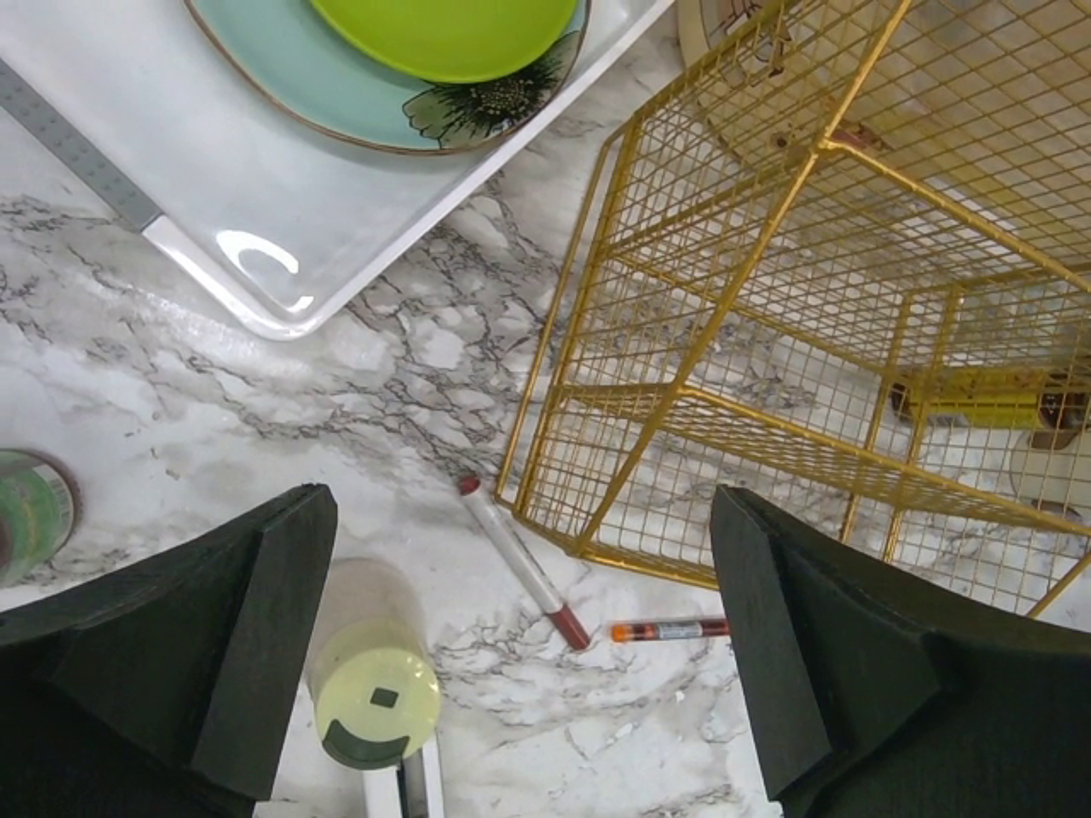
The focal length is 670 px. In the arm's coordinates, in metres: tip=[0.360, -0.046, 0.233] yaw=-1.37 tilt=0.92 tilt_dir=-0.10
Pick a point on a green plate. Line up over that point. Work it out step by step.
Green plate: pixel (440, 41)
Spot straight below the gripper: (386, 450)
Error right in the picture ≈ 0.022 m
Error up in the picture ≈ 0.205 m
Picture right, in the arm's axes = (cos(yaw), sin(yaw)) = (cos(-1.37), sin(-1.37)) = (0.199, -0.980)
Picture up, in the arm's axes = (-sin(yaw), cos(yaw)) = (0.980, 0.199)
Move = error right · picture right + error up · picture up = 0.022 · (0.199, -0.980) + 0.205 · (0.980, 0.199) = (0.205, 0.019) m
Goal = tip + move = (0.360, -0.046) + (0.205, 0.019) = (0.565, -0.027) m
Distance to move = √(0.205² + 0.019²) = 0.206 m
Lined up before the move (within 0.02 m)? 0.206 ≥ 0.02, so no
